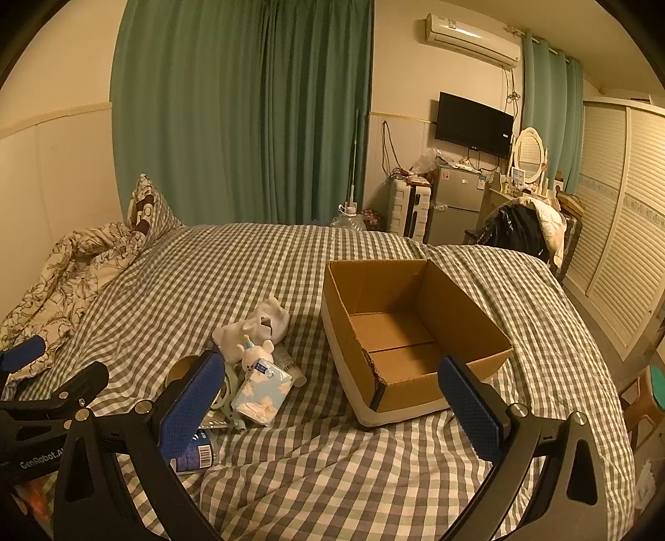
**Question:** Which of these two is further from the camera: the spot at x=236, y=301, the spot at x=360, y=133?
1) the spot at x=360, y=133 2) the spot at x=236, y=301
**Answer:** 1) the spot at x=360, y=133

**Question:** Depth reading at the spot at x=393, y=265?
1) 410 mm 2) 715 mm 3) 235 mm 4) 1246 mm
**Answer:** 1) 410 mm

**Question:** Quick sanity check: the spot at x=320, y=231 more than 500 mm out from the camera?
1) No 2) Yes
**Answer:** 2) Yes

